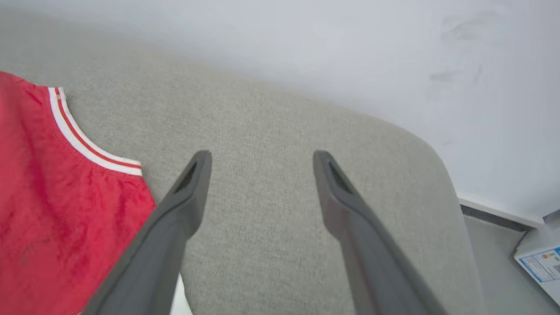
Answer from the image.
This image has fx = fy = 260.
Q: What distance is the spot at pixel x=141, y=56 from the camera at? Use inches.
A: 14.3in
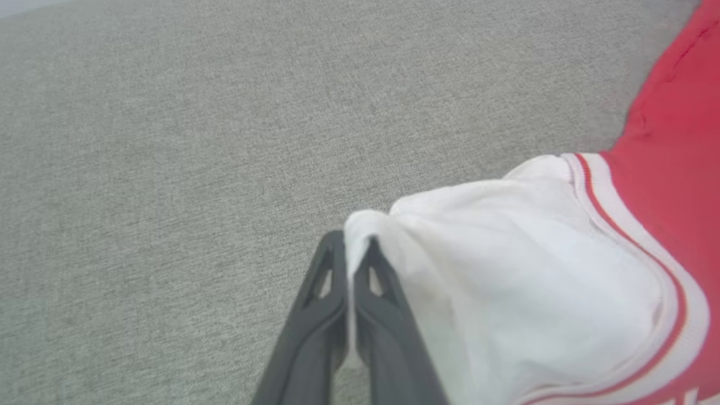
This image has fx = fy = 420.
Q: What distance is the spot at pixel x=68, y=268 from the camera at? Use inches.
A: 7.4in
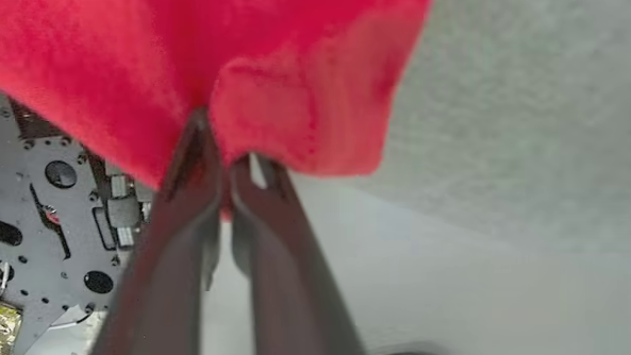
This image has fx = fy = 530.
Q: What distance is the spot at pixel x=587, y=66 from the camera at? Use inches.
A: 5.6in
